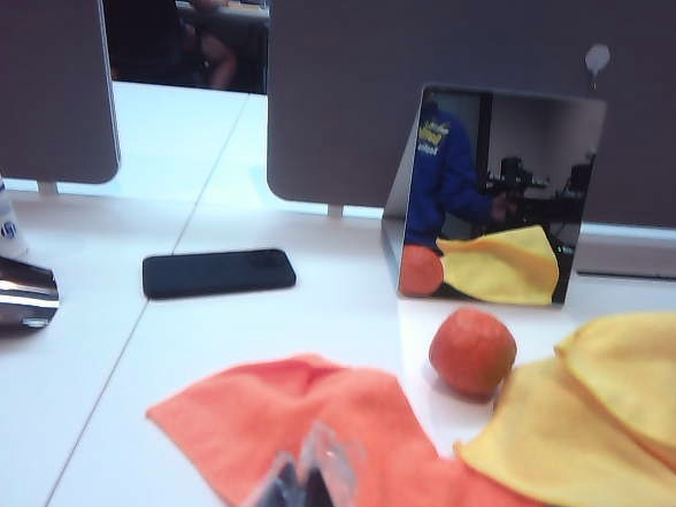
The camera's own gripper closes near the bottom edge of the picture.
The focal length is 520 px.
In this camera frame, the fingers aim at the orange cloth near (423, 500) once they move down.
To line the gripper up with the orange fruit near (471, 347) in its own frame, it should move 106 mm to the right and 177 mm down.
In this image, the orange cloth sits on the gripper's right.
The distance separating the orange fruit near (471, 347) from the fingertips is 348 mm.
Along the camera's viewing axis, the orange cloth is 333 mm out.
